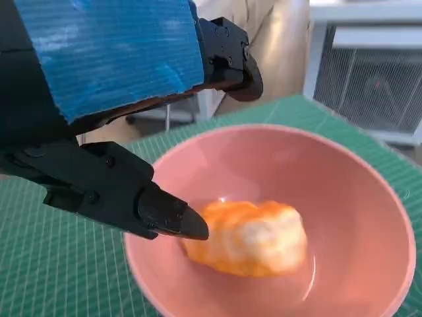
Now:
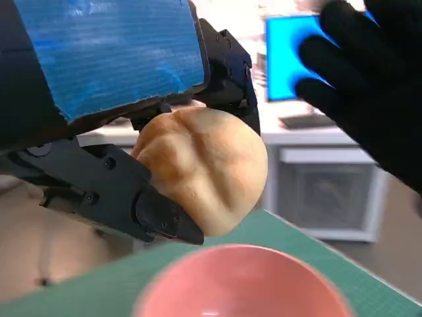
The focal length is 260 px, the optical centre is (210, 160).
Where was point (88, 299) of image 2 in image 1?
hidden
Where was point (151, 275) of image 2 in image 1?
hidden
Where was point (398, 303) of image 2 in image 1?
out of view
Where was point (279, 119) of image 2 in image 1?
out of view
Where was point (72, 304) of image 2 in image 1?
hidden
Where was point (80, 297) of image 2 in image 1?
hidden
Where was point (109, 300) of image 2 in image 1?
hidden
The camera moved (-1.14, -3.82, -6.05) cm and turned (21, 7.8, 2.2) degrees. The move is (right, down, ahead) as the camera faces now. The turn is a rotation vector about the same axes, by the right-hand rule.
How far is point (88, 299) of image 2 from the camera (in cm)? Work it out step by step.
Match in image 1: hidden, so can't triangulate
Depth by eye ≈ 36.9 cm
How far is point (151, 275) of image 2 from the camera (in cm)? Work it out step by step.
Match in image 1: hidden, so can't triangulate
Depth by eye ≈ 41.0 cm
